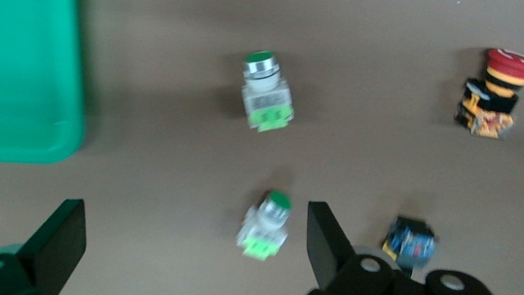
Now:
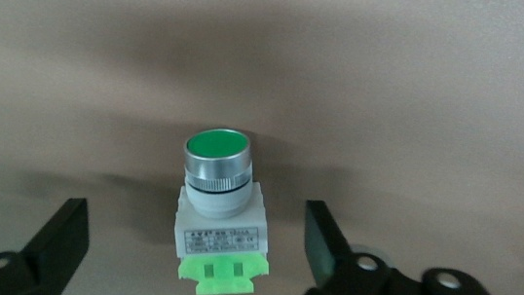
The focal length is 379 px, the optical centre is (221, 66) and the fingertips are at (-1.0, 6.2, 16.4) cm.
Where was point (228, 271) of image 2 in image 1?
[273, 116]
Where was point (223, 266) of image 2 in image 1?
[270, 114]
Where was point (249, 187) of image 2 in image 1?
[277, 75]
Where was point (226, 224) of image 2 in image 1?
[268, 93]
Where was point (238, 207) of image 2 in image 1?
[273, 84]
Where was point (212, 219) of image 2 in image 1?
[261, 92]
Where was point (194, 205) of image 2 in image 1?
[252, 87]
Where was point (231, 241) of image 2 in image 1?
[272, 101]
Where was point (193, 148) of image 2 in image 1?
[248, 60]
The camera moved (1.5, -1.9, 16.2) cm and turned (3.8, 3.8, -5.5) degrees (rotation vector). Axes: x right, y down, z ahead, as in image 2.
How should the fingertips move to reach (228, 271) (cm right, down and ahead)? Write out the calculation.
Same point in image 1: (273, 116)
Lens distortion: small
Without the rotation = (273, 116) rotated by (-3.8, -3.8, 5.5) degrees = (242, 145)
Disparity in y = 145 - 271 = -126 px
Pixels from centre = 145 - 66 = 79 px
Depth = (focal length · move down - pixels from centre · move ahead) / disparity = (379 · (-1.9) - 79 · 16.2) / (-126) = (-720.1 - 1279.8) / (-126) = -1999.9 / (-126) = 15.9 cm
Right of the camera = (x - centre x) · depth / focal length = (228 - 221) · 15.9 / 379 = 0.3 cm
Down from the camera = (y - centre y) · depth / focal length = (271 - 66) · 15.9 / 379 = 8.6 cm
From the fingertips = (right, down, depth) - fingertips = (0.3, 8.6, 15.9) - (-1.0, 6.2, 16.4) = (1.3, 2.4, -0.5) cm
Would closing now pinch that exact spot? no
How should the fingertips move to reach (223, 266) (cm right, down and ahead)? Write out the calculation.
Same point in image 1: (270, 114)
Lens distortion: small
Without the rotation = (270, 114) rotated by (-3.8, -3.8, 5.5) degrees = (239, 143)
Disparity in y = 143 - 266 = -123 px
Pixels from centre = 143 - 66 = 77 px
Depth = (focal length · move down - pixels from centre · move ahead) / disparity = (379 · (-1.9) - 77 · 16.2) / (-123) = (-720.1 - 1247.4) / (-123) = -1967.5 / (-123) = 16.0 cm
Right of the camera = (x - centre x) · depth / focal length = (223 - 221) · 16.0 / 379 = 0.1 cm
Down from the camera = (y - centre y) · depth / focal length = (266 - 66) · 16.0 / 379 = 8.4 cm
From the fingertips = (right, down, depth) - fingertips = (0.1, 8.4, 16.0) - (-1.0, 6.2, 16.4) = (1.1, 2.2, -0.4) cm
Would closing now pinch that exact spot? no
